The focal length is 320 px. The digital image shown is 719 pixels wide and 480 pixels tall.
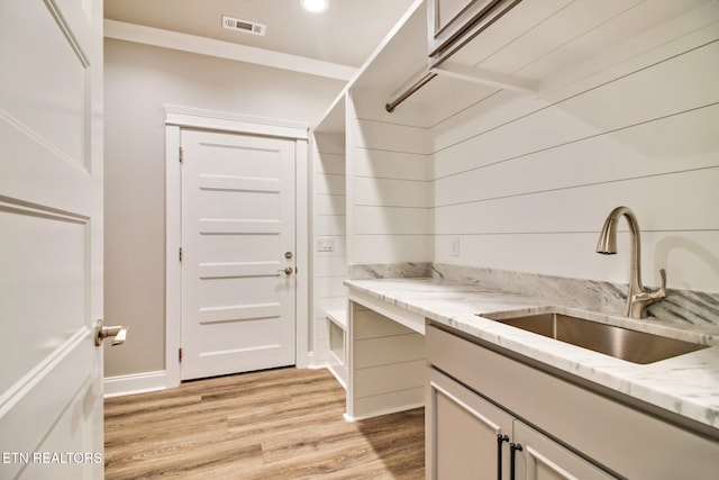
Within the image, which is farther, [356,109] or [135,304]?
[135,304]

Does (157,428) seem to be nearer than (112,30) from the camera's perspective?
Yes

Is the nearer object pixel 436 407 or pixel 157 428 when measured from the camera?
pixel 436 407

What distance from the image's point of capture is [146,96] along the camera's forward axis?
2469mm

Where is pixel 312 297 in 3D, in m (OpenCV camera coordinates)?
(-0.42, 0.52, 2.91)

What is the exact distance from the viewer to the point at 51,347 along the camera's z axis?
0.57m

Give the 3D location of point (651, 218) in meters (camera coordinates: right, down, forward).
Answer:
(0.97, -0.07, 1.07)

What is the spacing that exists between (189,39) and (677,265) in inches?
129

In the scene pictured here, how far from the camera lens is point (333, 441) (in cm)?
183

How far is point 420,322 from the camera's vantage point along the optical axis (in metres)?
1.27

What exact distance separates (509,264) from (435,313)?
2.30 feet

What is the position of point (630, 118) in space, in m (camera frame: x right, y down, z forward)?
(0.95, -0.42, 1.11)

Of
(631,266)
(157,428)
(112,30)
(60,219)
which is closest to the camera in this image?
(60,219)

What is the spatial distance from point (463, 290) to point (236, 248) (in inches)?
76.4

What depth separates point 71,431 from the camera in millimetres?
660

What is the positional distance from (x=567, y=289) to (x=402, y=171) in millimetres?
1214

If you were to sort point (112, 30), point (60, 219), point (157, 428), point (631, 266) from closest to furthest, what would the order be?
point (60, 219) < point (631, 266) < point (157, 428) < point (112, 30)

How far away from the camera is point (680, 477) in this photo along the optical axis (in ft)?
1.73

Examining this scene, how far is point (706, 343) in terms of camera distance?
828 mm

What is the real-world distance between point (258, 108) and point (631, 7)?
2.53m

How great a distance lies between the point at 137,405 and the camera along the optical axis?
2.26m

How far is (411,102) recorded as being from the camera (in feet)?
6.94

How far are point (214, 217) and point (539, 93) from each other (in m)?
2.40
